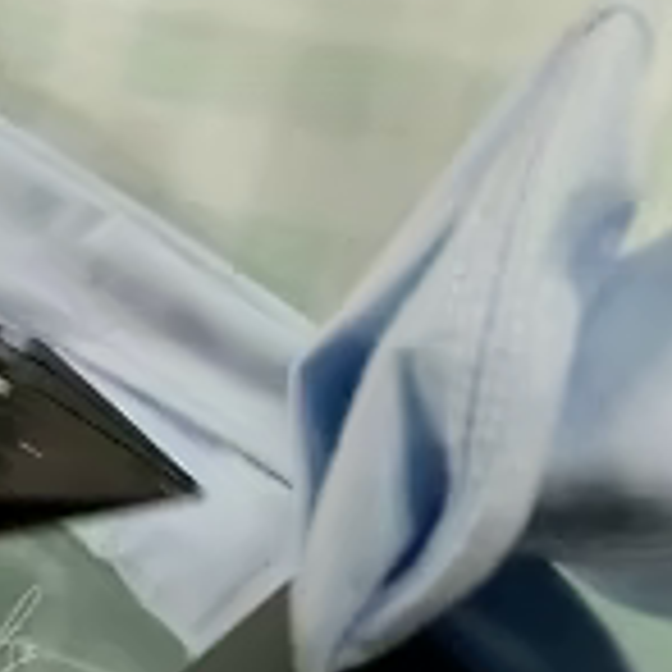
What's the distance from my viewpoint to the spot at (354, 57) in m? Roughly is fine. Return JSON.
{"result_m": 0.45}
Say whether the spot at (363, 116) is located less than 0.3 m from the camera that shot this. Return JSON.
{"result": false}
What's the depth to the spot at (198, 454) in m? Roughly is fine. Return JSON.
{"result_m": 0.45}
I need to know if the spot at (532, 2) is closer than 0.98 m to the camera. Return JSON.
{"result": true}
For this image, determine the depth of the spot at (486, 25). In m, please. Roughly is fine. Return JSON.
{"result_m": 0.43}
